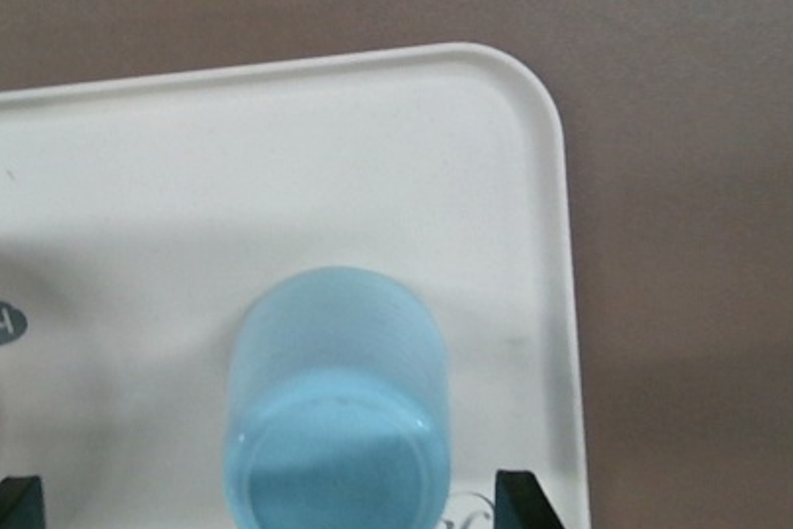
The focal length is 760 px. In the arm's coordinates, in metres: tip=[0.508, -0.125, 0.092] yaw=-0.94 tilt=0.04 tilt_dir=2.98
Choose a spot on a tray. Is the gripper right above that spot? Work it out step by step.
Tray: at (104, 226)
Spot straight below the gripper: (281, 449)
Offset right in the image ≈ -0.068 m
Offset up in the image ≈ 0.043 m
Image right, in the arm's axes = (cos(yaw), sin(yaw)) = (cos(-0.94), sin(-0.94)) = (0.590, -0.808)
Image up, in the arm's axes = (-sin(yaw), cos(yaw)) = (0.808, 0.590)
Move = offset right × image right + offset up × image up = -0.068 × (0.590, -0.808) + 0.043 × (0.808, 0.590) = (-0.005, 0.080) m
New position = tip + move = (0.508, -0.125) + (-0.005, 0.080) = (0.503, -0.045) m
Length of the move = √((-0.005)² + 0.080²) = 0.080 m
Lined up (within 0.02 m)? 0.080 ≥ 0.02, so no
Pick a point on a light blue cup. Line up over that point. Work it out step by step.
Light blue cup: at (339, 396)
Spot straight below the gripper: (281, 449)
Offset right in the image ≈ 0.014 m
Offset up in the image ≈ 0.012 m
Image right, in the arm's axes = (cos(yaw), sin(yaw)) = (cos(-0.94), sin(-0.94)) = (0.590, -0.808)
Image up, in the arm's axes = (-sin(yaw), cos(yaw)) = (0.808, 0.590)
Move = offset right × image right + offset up × image up = 0.014 × (0.590, -0.808) + 0.012 × (0.808, 0.590) = (0.018, -0.004) m
New position = tip + move = (0.508, -0.125) + (0.018, -0.004) = (0.526, -0.129) m
Length of the move = √(0.018² + (-0.004)²) = 0.018 m
Lined up already (within 0.02 m)? 0.018 < 0.02, so yes
